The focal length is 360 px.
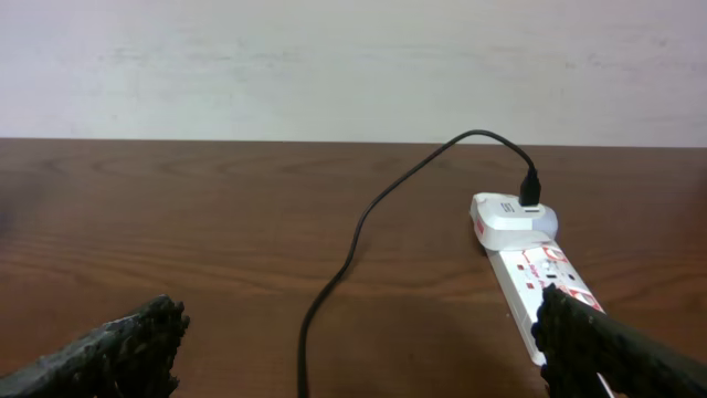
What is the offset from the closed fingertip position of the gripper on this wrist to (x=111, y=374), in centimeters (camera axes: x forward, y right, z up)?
(-2.7, -4.6, 0.1)

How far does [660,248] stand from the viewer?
37.7cm

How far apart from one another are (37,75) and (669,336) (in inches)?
34.77

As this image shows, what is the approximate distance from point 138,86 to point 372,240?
0.481m

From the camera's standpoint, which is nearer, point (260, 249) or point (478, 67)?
point (260, 249)

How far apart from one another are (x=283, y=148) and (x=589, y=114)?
50.4 centimetres

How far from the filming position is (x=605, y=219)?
0.419 m

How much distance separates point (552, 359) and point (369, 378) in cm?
18.8

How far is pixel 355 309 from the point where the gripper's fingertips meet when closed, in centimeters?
21.8

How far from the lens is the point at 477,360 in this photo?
10.26 inches

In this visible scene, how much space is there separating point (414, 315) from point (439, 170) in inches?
10.57

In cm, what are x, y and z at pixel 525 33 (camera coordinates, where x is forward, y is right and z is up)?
(52.4, 25.8, 24.0)

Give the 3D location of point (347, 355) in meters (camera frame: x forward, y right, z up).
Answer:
(0.268, -0.002, -0.118)

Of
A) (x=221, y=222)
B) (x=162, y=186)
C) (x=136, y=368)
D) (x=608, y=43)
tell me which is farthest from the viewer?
(x=608, y=43)

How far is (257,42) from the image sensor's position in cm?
54.4

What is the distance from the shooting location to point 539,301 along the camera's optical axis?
28.5 centimetres

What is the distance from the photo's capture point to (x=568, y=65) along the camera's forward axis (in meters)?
0.544

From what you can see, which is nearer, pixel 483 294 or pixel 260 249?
pixel 483 294

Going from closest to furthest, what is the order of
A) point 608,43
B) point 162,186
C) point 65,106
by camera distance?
point 162,186, point 608,43, point 65,106

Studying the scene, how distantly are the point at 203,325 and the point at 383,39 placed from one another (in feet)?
1.481

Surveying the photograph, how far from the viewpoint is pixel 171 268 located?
0.353 metres

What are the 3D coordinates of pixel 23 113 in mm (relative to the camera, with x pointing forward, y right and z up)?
(618, -568, 146)

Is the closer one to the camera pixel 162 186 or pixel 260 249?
pixel 260 249

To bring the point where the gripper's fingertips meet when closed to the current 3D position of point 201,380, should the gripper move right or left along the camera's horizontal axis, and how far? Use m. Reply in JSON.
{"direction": "left", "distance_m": 0.105}

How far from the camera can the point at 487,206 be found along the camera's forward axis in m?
0.348

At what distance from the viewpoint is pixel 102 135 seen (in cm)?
63.3

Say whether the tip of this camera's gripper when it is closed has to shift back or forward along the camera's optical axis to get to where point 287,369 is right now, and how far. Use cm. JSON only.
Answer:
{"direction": "forward", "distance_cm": 16.3}
